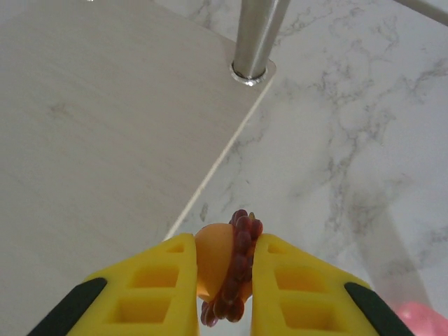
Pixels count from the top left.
What's the 3D distance point (413, 227) to the red-orange toy at (223, 273)? A rough figure will do. About 240 mm
is the camera less than 74 mm away from point (22, 222)
Yes or no? No
How far is point (50, 200) from the shelf at (91, 126)? A rough figure will do. About 53 mm
